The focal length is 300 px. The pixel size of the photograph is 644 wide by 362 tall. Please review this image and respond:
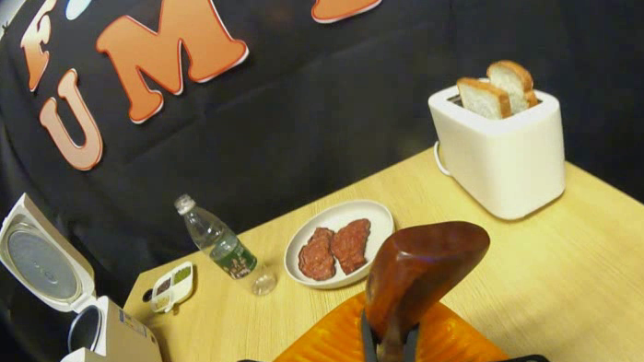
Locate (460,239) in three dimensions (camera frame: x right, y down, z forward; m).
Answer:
(0.039, 0.020, 0.078)

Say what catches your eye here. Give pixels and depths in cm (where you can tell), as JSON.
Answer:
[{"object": "white toaster", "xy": [498, 150], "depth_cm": 27.1}, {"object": "water bottle", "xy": [217, 249]}, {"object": "wooden table", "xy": [624, 284]}, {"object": "small divided dish", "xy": [173, 284], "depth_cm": 62.3}, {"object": "wooden spoon", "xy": [426, 265], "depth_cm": 7.4}]

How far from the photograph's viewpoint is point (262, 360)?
0.342m

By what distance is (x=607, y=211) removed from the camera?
0.240 meters

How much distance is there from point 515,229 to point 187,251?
0.864 metres

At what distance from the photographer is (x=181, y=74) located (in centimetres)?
58.3

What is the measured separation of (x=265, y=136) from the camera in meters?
0.661

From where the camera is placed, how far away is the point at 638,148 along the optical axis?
15.46 inches

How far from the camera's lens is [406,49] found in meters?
0.560

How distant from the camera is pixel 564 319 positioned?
0.610 feet

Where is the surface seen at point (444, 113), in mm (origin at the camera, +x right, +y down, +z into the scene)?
(161, -102, 362)

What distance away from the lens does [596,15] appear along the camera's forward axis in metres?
0.345

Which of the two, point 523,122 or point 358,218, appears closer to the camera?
point 523,122

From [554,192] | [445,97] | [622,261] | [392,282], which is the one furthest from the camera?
[445,97]

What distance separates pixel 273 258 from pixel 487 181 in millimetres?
412

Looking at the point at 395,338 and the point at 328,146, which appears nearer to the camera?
the point at 395,338

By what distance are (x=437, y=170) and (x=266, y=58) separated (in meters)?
0.438

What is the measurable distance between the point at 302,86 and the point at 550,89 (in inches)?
24.99
